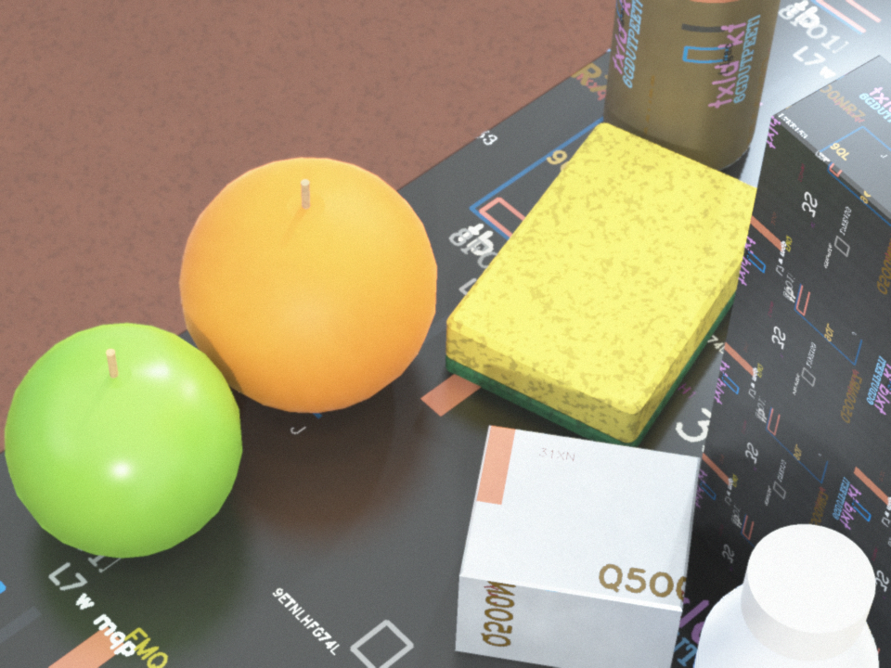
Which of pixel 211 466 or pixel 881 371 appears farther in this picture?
pixel 211 466

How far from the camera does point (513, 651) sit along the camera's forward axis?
0.620 metres

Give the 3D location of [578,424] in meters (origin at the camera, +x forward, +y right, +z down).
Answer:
(0.671, 0.041, 0.028)

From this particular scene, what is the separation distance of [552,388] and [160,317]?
0.942 metres

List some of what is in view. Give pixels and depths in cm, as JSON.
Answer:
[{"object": "sponge", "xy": [606, 289], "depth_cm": 68.1}]

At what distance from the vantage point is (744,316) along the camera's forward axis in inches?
22.38

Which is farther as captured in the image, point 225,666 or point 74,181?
point 74,181

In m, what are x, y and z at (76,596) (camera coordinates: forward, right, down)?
(0.635, -0.108, 0.077)

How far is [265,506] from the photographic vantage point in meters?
0.656

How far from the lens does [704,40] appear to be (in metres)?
0.689

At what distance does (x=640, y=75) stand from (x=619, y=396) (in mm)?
120

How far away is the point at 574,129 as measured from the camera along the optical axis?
758 mm

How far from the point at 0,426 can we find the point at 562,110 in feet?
2.751

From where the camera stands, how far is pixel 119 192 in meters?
1.650

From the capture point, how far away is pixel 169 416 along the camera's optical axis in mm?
604

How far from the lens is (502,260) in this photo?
0.687 meters

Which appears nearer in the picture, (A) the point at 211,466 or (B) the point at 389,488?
(A) the point at 211,466

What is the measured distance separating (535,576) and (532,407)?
0.312ft
